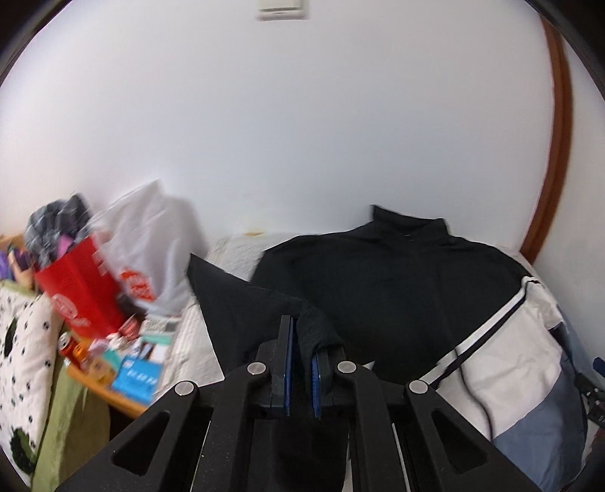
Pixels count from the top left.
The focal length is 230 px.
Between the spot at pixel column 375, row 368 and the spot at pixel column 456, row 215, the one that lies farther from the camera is the spot at pixel column 456, row 215.
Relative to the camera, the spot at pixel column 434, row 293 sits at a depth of 0.373 metres.
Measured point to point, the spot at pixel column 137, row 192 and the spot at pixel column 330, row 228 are 0.434 metres apart.
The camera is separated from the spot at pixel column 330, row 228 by 0.529 metres.
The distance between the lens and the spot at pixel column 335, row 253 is 0.429 metres.
